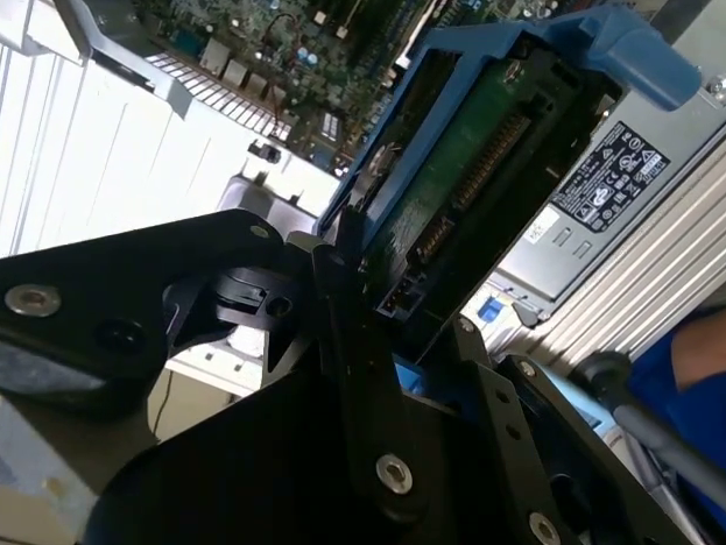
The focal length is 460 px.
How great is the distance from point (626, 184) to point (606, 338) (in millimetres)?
353

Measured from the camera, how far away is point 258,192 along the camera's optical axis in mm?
473

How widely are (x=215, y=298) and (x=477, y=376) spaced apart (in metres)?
0.058

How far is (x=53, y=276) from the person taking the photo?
2.72 inches

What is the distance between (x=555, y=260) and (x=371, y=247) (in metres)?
0.246

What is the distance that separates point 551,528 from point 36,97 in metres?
0.527

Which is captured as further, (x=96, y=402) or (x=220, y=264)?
(x=220, y=264)

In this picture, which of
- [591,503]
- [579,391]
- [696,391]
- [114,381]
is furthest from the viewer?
[696,391]

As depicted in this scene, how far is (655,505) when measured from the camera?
3.38 inches

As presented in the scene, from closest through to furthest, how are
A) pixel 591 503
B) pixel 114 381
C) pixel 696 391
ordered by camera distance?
1. pixel 114 381
2. pixel 591 503
3. pixel 696 391

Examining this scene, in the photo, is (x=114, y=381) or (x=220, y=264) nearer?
(x=114, y=381)

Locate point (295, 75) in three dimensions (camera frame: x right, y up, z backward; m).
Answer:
(-0.058, 0.171, -0.397)

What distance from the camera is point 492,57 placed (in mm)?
104

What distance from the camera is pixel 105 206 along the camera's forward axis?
482 mm

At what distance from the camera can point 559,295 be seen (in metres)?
0.347

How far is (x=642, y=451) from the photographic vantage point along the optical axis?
34.49 inches

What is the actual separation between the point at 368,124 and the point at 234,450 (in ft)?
1.284

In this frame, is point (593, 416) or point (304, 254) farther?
point (593, 416)

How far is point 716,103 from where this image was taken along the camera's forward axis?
28.1 centimetres

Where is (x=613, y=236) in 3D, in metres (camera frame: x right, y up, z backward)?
(0.179, 0.025, -0.325)

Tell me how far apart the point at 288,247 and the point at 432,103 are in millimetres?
65

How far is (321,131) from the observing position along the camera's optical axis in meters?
0.344

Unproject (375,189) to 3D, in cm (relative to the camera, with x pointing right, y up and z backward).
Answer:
(0.4, 2.7, -14.7)
